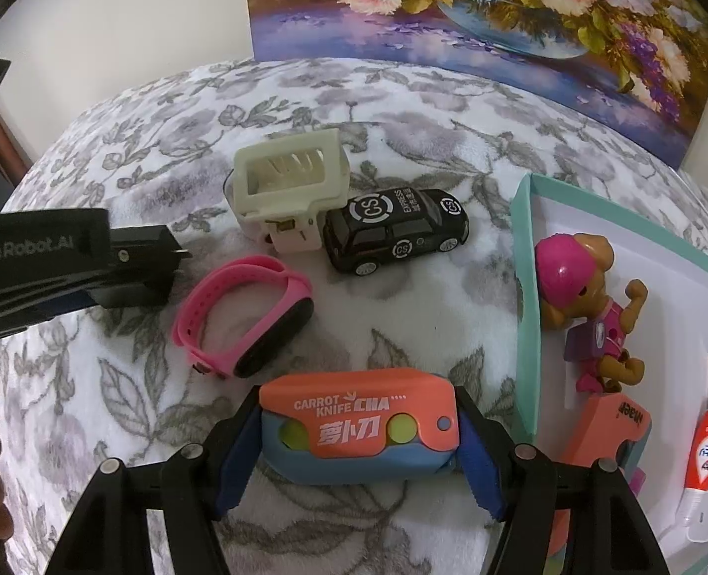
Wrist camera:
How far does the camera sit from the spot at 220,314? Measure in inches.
~5.5 inches

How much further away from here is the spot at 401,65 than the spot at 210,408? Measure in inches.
~6.0 inches

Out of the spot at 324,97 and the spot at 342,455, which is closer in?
the spot at 342,455

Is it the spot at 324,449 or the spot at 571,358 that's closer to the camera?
the spot at 324,449

